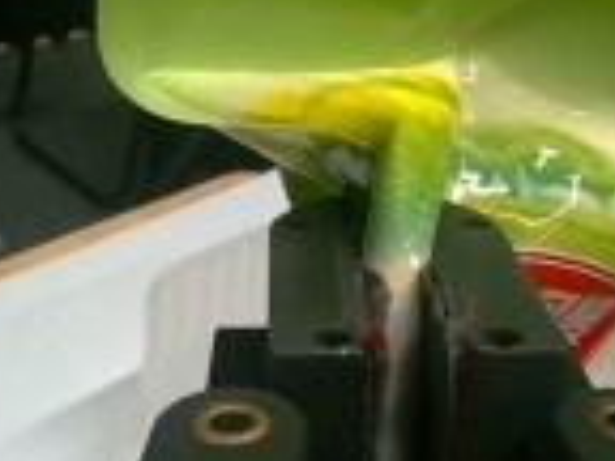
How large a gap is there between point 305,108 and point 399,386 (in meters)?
0.03

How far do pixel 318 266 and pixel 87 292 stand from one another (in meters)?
0.43

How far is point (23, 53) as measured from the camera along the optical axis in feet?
7.57

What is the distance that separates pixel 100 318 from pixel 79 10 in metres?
2.25

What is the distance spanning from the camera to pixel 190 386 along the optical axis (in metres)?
0.39

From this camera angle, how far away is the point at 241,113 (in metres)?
0.10

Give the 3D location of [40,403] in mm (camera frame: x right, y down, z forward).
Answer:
(-124, 80, 423)

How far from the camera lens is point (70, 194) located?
187.5 cm

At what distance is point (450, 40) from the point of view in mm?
112

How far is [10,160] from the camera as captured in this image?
1975 mm

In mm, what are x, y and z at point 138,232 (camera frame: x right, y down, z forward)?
(-104, 2, 569)

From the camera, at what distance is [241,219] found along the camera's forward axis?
0.60 meters

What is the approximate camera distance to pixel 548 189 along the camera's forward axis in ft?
0.38

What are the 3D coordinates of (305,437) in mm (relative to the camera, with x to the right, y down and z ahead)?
(0, 16, 69)

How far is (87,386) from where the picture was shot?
43.8cm
